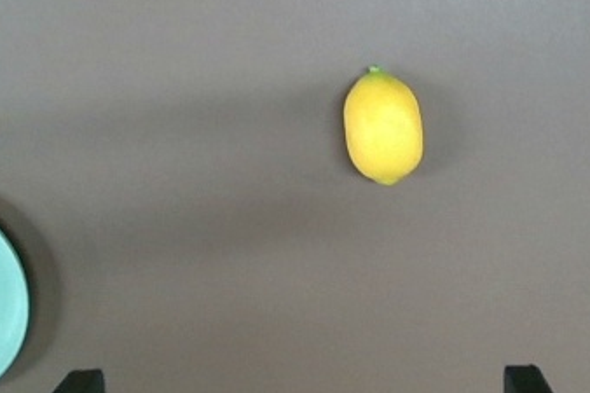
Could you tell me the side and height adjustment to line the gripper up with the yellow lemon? right: 39 millimeters; up: 19 millimeters
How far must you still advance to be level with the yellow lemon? approximately 343 millimeters
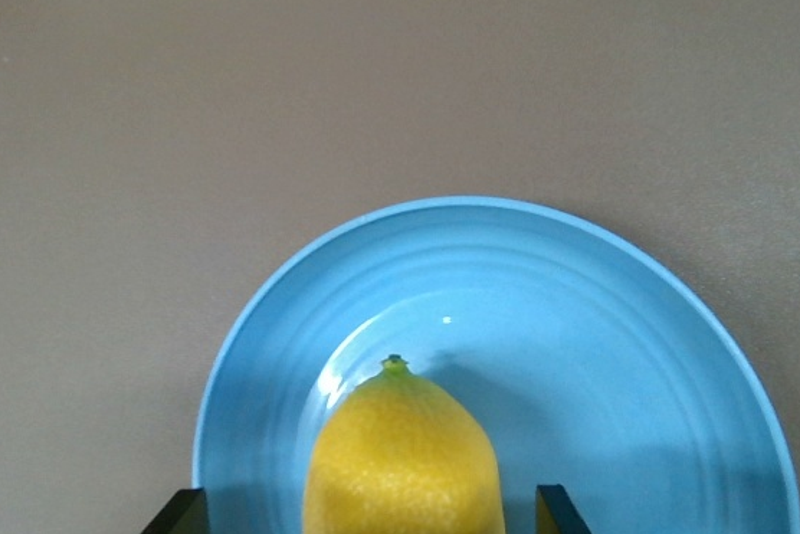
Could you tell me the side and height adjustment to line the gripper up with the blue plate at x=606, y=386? right: 73 millimeters; up: 28 millimeters
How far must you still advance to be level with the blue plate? approximately 15 millimeters
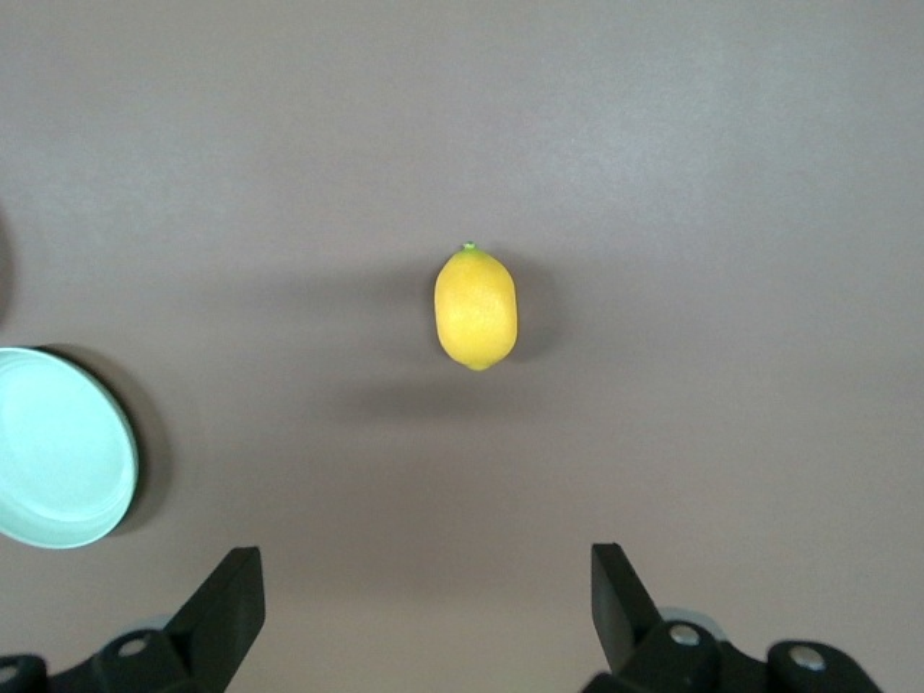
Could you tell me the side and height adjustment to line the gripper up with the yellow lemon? right: 21 millimeters; up: 70 millimeters
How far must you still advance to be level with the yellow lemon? approximately 227 millimeters
